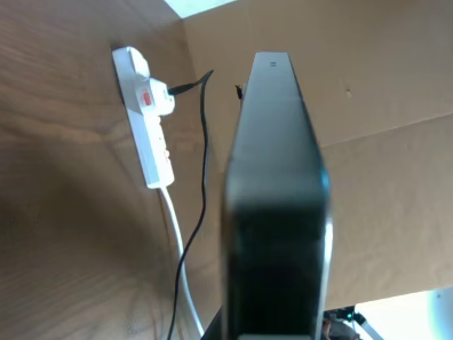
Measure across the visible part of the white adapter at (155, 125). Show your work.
Actual span ~ 20.4 cm
Endpoints: (134, 48), (171, 182)
Apparent span = sqrt((171 - 134)**2 + (182 - 48)**2) = 139 px
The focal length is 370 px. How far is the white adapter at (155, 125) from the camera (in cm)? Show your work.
Depth = focal length * actual span / apparent span = 370 * 20.4 / 139 = 54.3 cm
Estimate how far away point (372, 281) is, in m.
0.936
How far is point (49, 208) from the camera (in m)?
0.337
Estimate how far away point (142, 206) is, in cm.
51.6
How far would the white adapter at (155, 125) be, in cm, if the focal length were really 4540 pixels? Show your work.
Depth = focal length * actual span / apparent span = 4540 * 20.4 / 139 = 666.3 cm
